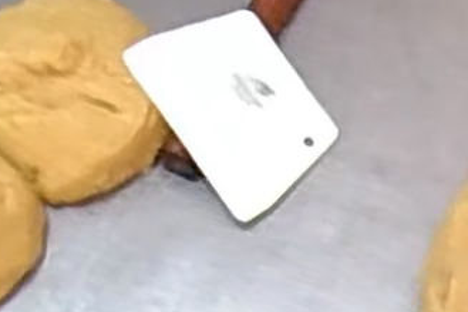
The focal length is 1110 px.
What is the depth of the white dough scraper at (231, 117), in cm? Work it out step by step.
Opposite edges: (151, 35), (273, 208)
Physical span ≈ 13.5 cm
Span in pixels = √((273 − 151)² + (208 − 35)²) = 212 px
Distance from the camera = focal length × physical span / span in pixels = 1110 × 13.5 / 212 = 70.7 cm
